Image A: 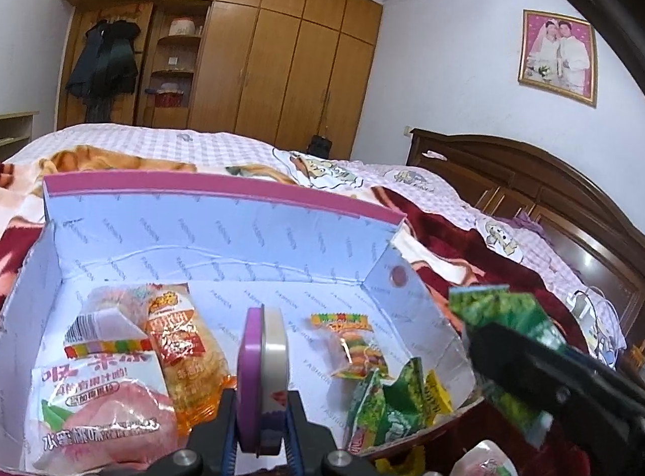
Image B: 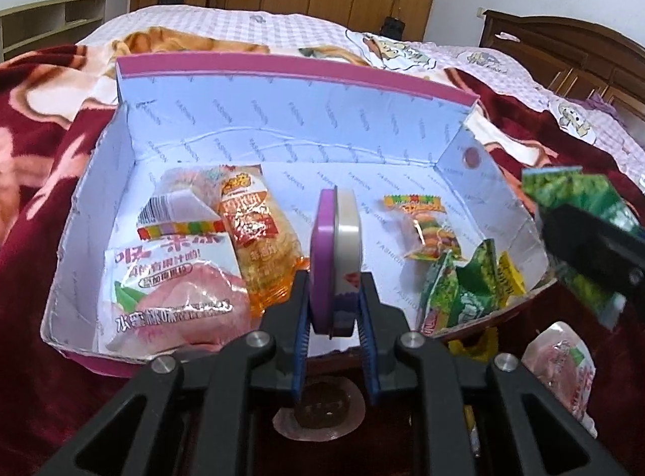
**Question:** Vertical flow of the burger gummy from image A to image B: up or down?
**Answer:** Up

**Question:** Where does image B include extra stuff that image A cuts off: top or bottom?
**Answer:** Bottom

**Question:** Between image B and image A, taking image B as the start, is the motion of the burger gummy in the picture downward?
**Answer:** Yes

